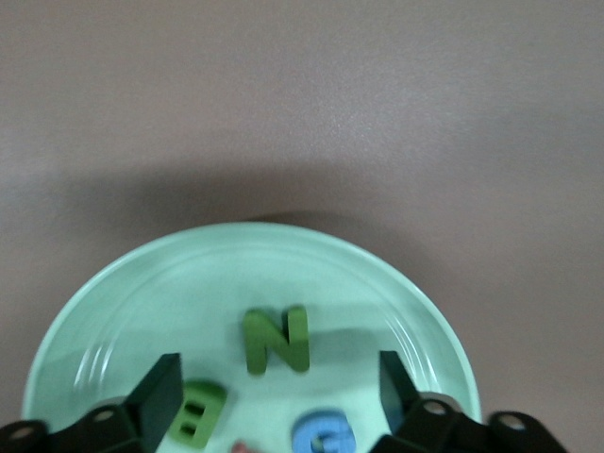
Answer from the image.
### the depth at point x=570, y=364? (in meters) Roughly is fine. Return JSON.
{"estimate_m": 0.18}

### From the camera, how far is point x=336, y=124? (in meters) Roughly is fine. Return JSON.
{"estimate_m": 0.16}

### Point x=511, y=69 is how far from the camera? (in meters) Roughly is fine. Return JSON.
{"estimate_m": 0.16}

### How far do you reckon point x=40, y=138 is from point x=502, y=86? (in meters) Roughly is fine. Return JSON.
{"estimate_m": 0.20}

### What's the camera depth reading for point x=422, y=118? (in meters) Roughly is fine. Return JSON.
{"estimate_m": 0.16}

